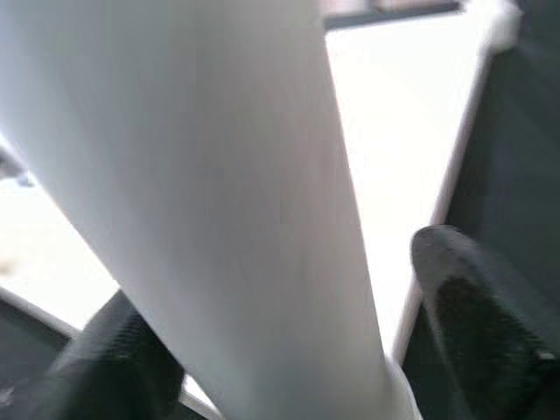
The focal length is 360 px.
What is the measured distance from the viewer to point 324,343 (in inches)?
2.40

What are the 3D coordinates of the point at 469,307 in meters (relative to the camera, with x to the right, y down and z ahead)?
(0.037, 0.020, 0.069)

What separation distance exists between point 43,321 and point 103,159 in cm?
19.8

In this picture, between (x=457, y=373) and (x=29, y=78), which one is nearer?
(x=29, y=78)

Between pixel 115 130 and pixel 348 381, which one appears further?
pixel 348 381

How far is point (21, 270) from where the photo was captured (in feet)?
0.780

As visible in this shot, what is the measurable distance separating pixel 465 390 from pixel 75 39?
88 mm

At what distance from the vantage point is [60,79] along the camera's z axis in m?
0.043

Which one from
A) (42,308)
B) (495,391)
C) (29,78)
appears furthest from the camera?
(42,308)

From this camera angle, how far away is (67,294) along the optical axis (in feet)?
0.687

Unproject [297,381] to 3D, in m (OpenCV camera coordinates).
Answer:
(0.003, 0.030, 0.061)

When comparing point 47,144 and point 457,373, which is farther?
point 457,373

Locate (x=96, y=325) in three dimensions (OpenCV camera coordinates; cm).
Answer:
(-3.4, 2.1, 6.4)

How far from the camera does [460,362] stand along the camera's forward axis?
0.234 ft

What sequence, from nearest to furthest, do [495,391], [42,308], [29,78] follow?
1. [29,78]
2. [495,391]
3. [42,308]

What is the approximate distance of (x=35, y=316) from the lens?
0.201 m

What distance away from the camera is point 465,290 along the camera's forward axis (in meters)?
0.070

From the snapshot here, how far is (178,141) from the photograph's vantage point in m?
0.047

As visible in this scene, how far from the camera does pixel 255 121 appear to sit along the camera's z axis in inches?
1.85

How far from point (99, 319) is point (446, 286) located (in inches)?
2.79

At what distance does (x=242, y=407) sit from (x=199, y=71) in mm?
57

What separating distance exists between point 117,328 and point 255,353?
0.025 metres

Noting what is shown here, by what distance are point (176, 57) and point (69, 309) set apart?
206mm
